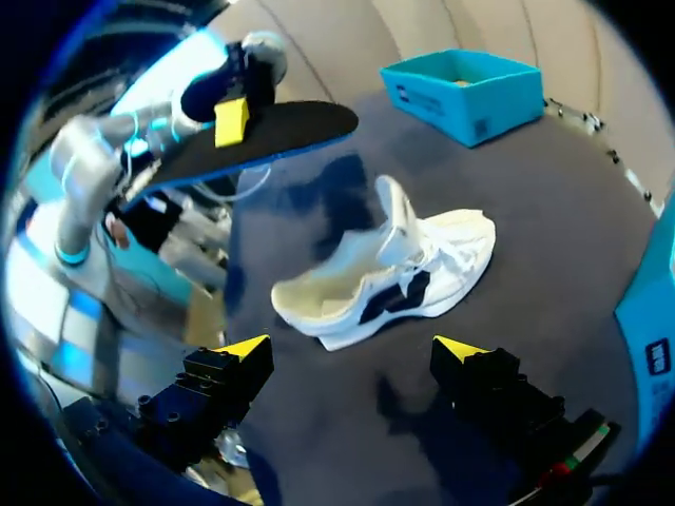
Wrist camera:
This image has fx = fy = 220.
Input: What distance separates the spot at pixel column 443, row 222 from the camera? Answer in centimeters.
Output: About 25.1 centimeters
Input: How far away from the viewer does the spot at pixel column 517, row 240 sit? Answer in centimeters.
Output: About 25.8 centimeters
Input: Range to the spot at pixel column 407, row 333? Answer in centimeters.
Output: About 27.1 centimeters
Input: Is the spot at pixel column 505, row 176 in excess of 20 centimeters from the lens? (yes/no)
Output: Yes
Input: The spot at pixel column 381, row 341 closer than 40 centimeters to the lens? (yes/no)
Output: Yes
